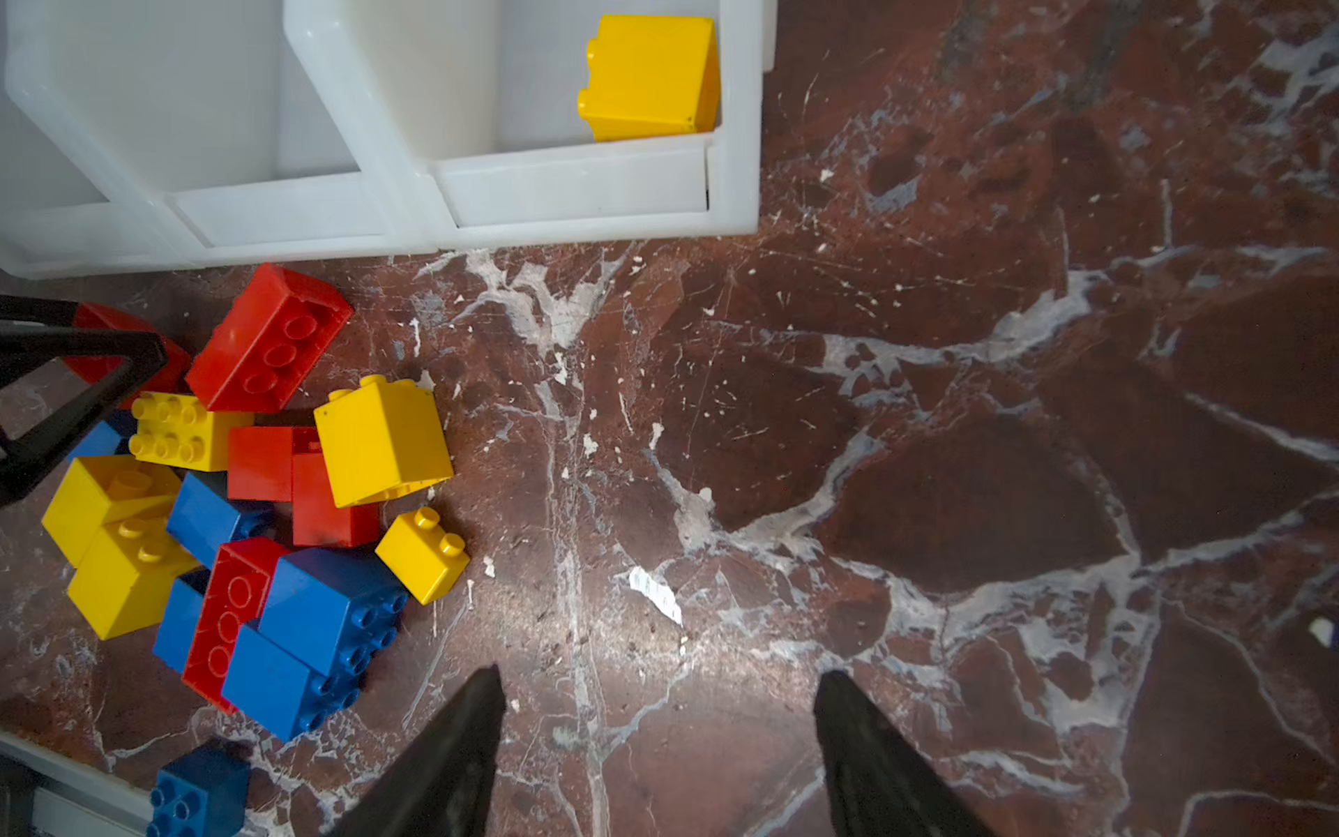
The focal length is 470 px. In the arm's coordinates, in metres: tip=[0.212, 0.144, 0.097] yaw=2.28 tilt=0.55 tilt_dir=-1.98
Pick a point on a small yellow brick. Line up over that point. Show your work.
Small yellow brick: pixel (425, 556)
Going straight down, the gripper lands at: (709, 567)
Error right in the image ≈ -0.114 m
Error up in the image ≈ 0.000 m
Image right, in the arm's axes = (cos(yaw), sin(yaw)) = (cos(2.28), sin(2.28)) = (-0.651, 0.759)
Image up, in the arm's axes = (-sin(yaw), cos(yaw)) = (-0.759, -0.651)
Move = error right * image right + error up * image up = -0.114 * (-0.651, 0.759) + 0.000 * (-0.759, -0.651) = (0.074, -0.087) m
New position = tip + move = (0.212, 0.144) + (0.074, -0.087) = (0.286, 0.057) m
Length of the move = sqrt(0.074^2 + (-0.087)^2) = 0.114 m
Lined up to begin with (within 0.02 m)? 0.114 >= 0.02, so no
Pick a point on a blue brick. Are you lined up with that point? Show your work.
Blue brick: pixel (211, 521)
Going straight down, the gripper lands at: (709, 567)
Error right in the image ≈ -0.233 m
Error up in the image ≈ 0.009 m
Image right, in the arm's axes = (cos(yaw), sin(yaw)) = (cos(2.28), sin(2.28)) = (-0.651, 0.759)
Image up, in the arm's axes = (-sin(yaw), cos(yaw)) = (-0.759, -0.651)
Move = error right * image right + error up * image up = -0.233 * (-0.651, 0.759) + 0.009 * (-0.759, -0.651) = (0.145, -0.183) m
New position = tip + move = (0.212, 0.144) + (0.145, -0.183) = (0.357, -0.039) m
Length of the move = sqrt(0.145^2 + (-0.183)^2) = 0.233 m
Lined up (within 0.02 m)? 0.233 >= 0.02, so no
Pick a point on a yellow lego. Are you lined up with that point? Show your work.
Yellow lego: pixel (379, 425)
Going straight down, the gripper lands at: (709, 567)
Error right in the image ≈ -0.122 m
Error up in the image ≈ 0.050 m
Image right, in the arm's axes = (cos(yaw), sin(yaw)) = (cos(2.28), sin(2.28)) = (-0.651, 0.759)
Image up, in the arm's axes = (-sin(yaw), cos(yaw)) = (-0.759, -0.651)
Move = error right * image right + error up * image up = -0.122 * (-0.651, 0.759) + 0.050 * (-0.759, -0.651) = (0.041, -0.125) m
New position = tip + move = (0.212, 0.144) + (0.041, -0.125) = (0.253, 0.019) m
Length of the move = sqrt(0.041^2 + (-0.125)^2) = 0.132 m
Lined up (within 0.02 m)? 0.132 >= 0.02, so no
